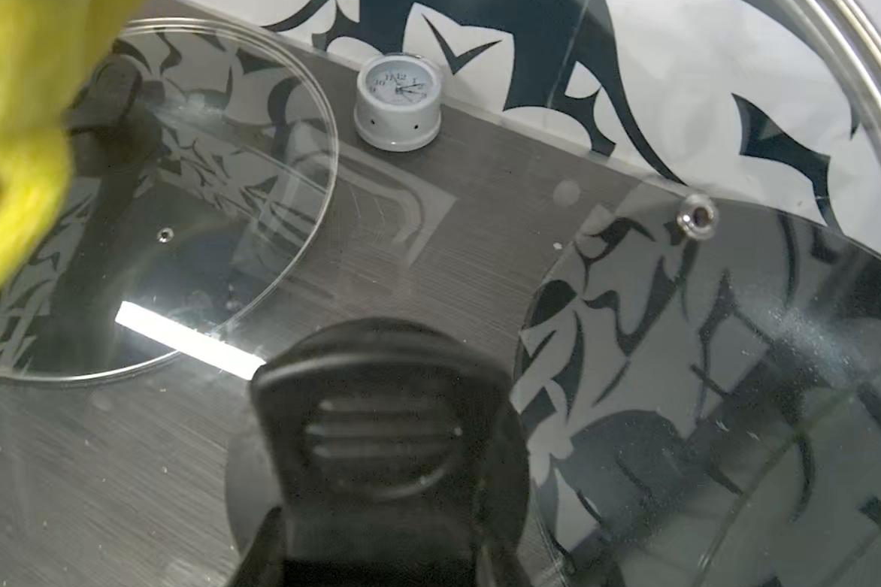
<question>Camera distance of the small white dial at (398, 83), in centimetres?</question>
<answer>about 48.4 cm</answer>
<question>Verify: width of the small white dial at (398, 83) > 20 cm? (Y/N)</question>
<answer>N</answer>
